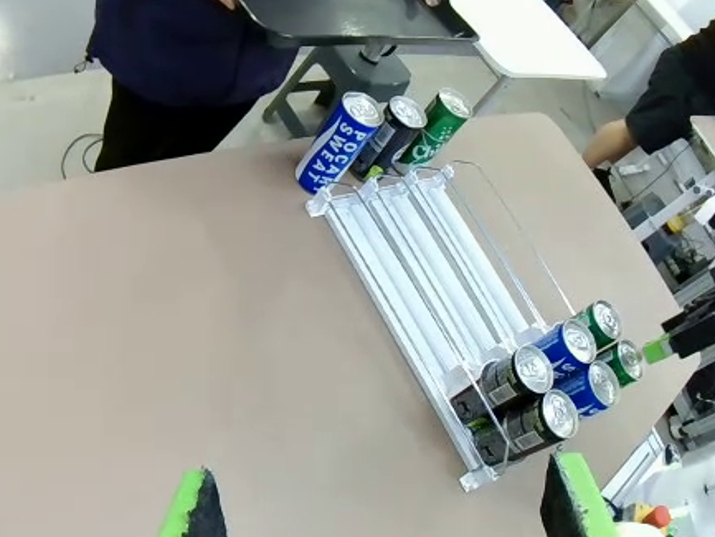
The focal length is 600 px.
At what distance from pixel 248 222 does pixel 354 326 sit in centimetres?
16.4

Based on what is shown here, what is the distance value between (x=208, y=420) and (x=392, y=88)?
152.5 cm

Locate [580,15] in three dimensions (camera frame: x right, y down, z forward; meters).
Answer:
(1.416, -1.616, 3.403)

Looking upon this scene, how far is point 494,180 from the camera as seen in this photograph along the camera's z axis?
93.7 centimetres

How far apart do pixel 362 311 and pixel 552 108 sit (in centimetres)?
314.1

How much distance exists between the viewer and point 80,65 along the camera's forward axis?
1.799 metres

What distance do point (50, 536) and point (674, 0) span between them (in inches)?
153.24

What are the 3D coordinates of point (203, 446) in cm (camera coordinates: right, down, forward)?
(-13.7, 15.9, 50.7)

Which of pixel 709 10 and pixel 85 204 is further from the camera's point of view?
pixel 709 10

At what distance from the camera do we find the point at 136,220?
0.586 meters

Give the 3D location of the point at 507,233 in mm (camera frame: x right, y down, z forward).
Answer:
(226, -54, 883)

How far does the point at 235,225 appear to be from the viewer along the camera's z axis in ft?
2.115

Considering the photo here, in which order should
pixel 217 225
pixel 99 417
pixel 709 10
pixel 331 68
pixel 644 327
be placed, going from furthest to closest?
pixel 709 10 > pixel 331 68 > pixel 644 327 > pixel 217 225 > pixel 99 417

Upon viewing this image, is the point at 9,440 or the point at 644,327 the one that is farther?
the point at 644,327

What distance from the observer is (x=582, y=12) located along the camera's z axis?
3394mm

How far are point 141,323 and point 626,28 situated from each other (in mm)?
3805

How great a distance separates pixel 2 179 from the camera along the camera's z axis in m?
1.460

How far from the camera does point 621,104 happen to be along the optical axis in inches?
142.94

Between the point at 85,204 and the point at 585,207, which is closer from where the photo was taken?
the point at 85,204

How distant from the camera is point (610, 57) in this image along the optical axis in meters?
3.548

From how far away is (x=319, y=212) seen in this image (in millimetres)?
710

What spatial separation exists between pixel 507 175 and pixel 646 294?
0.353 meters

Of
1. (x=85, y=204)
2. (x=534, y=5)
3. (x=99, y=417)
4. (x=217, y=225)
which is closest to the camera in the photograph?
(x=99, y=417)
